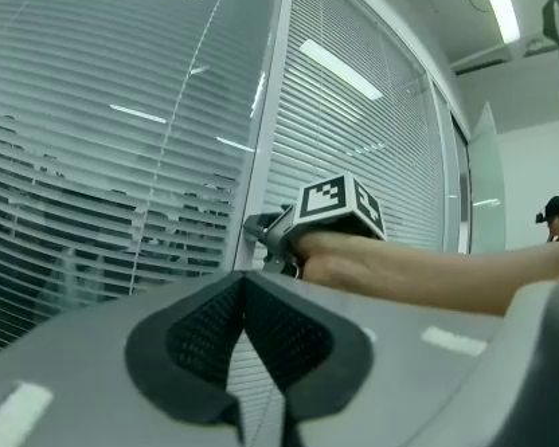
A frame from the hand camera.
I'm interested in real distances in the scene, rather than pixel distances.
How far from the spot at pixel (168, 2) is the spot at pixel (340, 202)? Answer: 20.5 inches
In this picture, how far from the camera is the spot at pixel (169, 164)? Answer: 11.5 inches
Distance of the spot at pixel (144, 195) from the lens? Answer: 10.9 inches
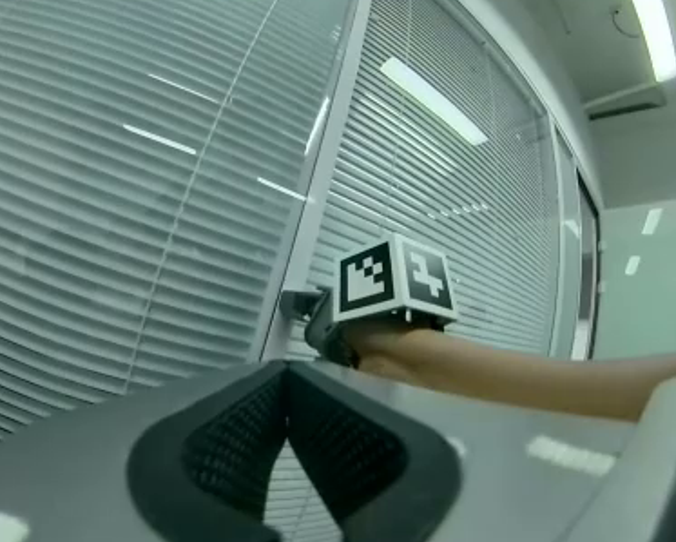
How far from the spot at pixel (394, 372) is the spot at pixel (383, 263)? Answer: 3.2 inches
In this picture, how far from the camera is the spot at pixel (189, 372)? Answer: 12.8 inches
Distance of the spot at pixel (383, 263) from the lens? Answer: 8.6 inches
